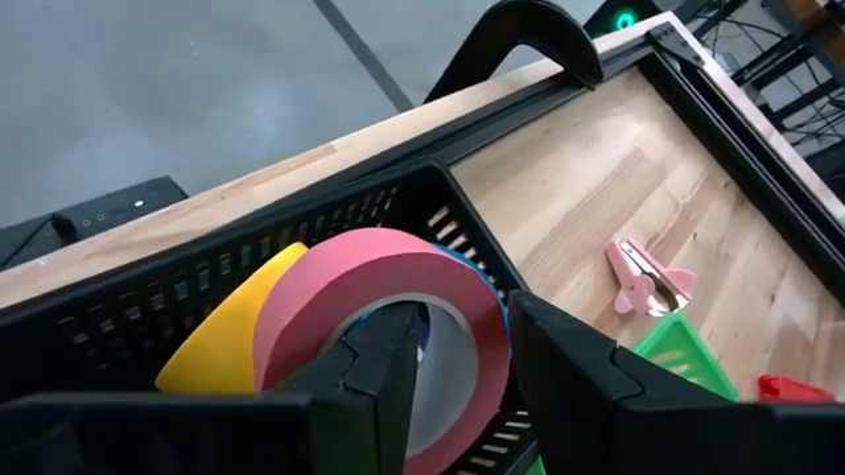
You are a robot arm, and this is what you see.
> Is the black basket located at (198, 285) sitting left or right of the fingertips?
left
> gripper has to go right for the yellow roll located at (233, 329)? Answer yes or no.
no
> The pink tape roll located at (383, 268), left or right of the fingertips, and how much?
left: 1.9 centimeters
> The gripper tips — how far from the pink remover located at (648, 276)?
20.1 centimeters
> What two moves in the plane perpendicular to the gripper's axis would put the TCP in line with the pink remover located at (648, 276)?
right: 12.8 centimeters, down: 5.5 centimeters
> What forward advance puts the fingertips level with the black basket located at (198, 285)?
2.2 centimeters
